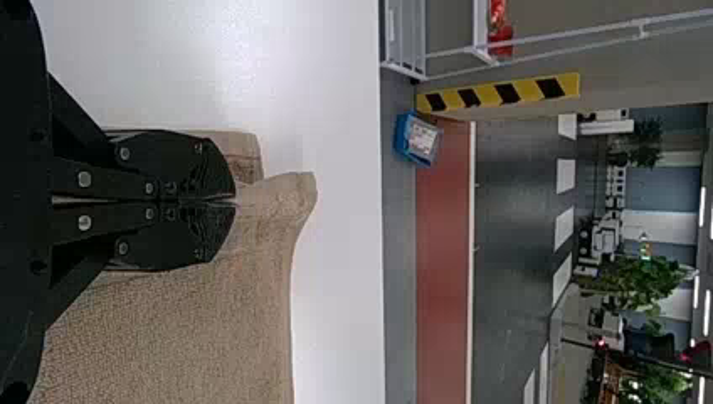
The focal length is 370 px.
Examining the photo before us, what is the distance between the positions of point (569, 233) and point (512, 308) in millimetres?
3699

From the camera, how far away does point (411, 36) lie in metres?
1.809

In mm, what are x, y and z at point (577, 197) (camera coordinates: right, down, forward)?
(4548, -54, 7449)

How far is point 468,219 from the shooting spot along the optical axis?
2.790m

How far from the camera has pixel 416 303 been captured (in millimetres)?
2172

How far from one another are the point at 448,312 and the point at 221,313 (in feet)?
8.320

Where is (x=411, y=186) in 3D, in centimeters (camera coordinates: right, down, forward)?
(30.7, -8.1, 206.0)

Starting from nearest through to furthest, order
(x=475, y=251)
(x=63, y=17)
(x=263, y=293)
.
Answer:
(x=63, y=17), (x=263, y=293), (x=475, y=251)

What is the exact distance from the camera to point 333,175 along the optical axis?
0.323 meters

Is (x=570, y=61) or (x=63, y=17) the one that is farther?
(x=570, y=61)

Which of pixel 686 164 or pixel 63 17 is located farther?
pixel 686 164

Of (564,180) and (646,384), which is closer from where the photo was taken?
(564,180)

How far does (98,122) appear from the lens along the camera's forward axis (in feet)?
0.604

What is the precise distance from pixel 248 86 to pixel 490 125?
3.141m

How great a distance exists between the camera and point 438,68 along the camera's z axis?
1894mm

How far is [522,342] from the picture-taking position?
430.1 cm

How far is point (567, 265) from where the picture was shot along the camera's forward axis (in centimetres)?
683.7

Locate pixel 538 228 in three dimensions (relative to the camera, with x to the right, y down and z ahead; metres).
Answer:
(2.382, 0.362, 4.741)

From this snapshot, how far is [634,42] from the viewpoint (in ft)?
4.622

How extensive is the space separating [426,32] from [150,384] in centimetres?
206.6

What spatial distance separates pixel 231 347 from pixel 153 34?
198 mm

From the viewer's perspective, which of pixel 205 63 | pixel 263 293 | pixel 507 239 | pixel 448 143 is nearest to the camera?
pixel 205 63

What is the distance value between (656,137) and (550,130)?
860.9 centimetres
